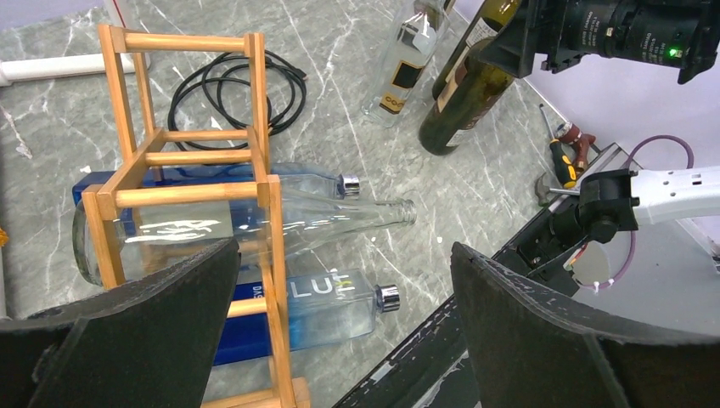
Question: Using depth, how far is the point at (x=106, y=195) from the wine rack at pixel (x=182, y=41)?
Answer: 15.8 cm

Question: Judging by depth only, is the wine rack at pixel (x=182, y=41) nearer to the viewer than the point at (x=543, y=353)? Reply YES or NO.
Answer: NO

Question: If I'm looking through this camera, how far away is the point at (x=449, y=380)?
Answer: 47.9 cm

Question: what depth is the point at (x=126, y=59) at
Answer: 52.6 cm

